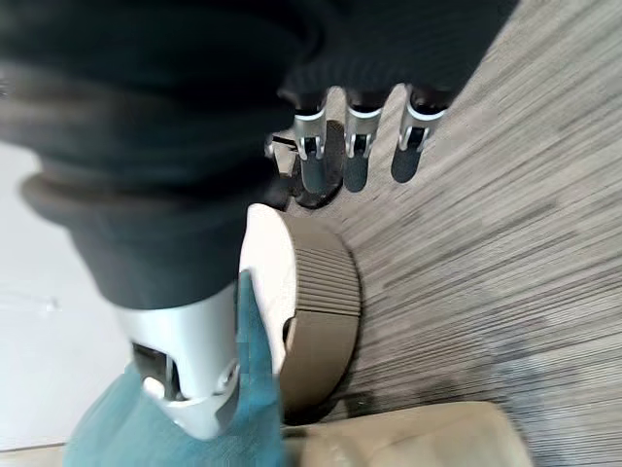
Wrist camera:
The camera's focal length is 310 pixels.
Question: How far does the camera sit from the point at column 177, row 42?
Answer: 4.0 cm

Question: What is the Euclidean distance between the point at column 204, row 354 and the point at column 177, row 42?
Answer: 10.8 cm

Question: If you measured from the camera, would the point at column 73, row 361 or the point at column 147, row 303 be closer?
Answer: the point at column 147, row 303

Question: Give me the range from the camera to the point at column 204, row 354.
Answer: 12.1 cm

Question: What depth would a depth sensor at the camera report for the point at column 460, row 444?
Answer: 36.8 cm

